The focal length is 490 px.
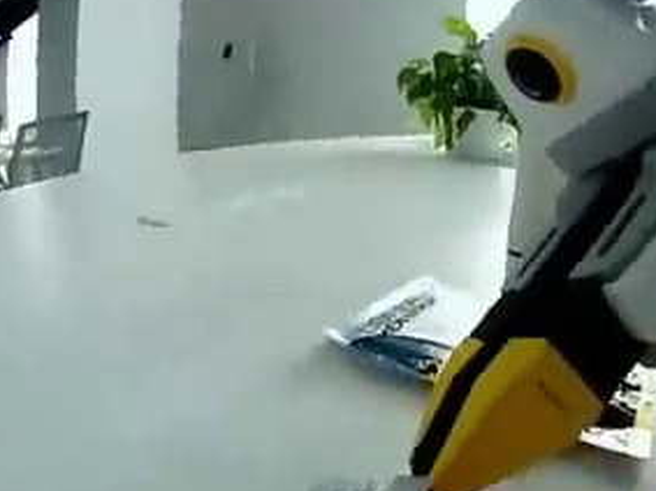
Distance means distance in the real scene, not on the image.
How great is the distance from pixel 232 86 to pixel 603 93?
3619mm

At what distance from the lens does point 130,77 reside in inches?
103.83

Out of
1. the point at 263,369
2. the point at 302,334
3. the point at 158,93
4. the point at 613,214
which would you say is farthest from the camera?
the point at 158,93

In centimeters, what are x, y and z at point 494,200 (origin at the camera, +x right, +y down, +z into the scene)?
(21.8, -6.5, 62.1)

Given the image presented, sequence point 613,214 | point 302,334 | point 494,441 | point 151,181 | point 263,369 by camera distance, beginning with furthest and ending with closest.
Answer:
1. point 151,181
2. point 302,334
3. point 263,369
4. point 613,214
5. point 494,441

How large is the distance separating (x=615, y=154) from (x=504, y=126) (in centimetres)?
103.1

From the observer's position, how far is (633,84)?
0.401 ft

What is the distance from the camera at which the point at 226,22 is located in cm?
341.8

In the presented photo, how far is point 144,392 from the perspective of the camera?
190 mm

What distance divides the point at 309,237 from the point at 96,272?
0.583 feet

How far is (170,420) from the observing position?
173mm

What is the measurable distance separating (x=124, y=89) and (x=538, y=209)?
2865 millimetres

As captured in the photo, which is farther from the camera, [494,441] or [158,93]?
[158,93]

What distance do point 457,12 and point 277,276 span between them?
2668 mm

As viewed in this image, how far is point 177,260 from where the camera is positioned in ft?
1.173

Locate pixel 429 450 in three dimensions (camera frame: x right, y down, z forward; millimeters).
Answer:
(32, 64, 142)

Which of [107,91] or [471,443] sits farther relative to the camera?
[107,91]

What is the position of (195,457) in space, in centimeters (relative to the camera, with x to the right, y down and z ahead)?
(-4.7, 7.1, 15.3)

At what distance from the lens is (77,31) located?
2.308 metres

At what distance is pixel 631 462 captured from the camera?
143 millimetres

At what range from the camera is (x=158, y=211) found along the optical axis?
0.524 meters

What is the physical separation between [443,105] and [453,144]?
97 millimetres
